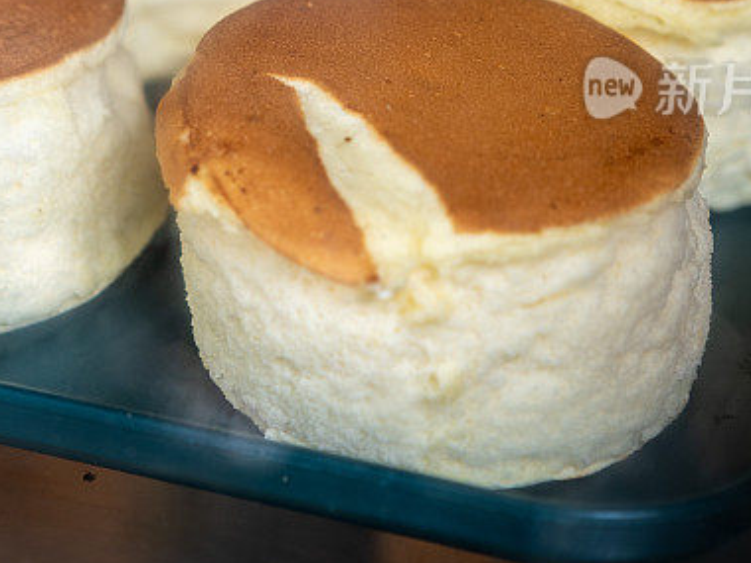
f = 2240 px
the browned crust at column 425, row 105 / the teal serving tray at column 184, row 415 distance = 9 cm
